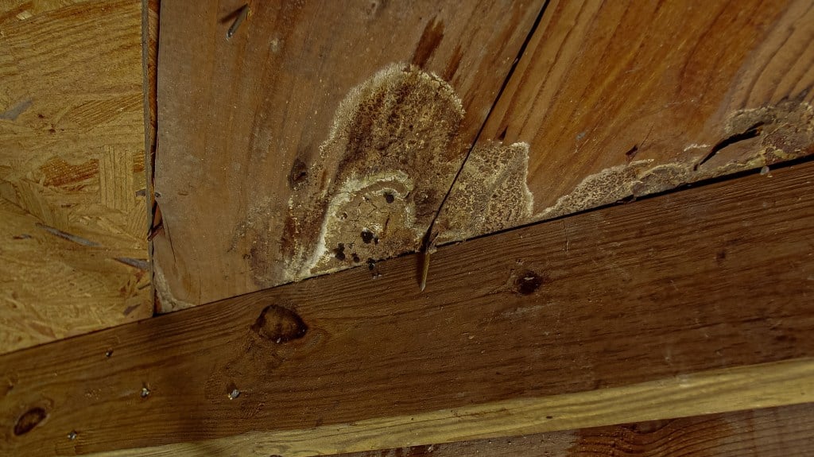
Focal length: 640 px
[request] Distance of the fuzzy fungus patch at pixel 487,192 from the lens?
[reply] 412 mm
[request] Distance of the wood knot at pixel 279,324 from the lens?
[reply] 475 mm
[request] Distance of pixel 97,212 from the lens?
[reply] 477 mm
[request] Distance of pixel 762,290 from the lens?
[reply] 343 mm
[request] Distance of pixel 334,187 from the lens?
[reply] 418 mm
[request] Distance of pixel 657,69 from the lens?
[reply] 348 mm
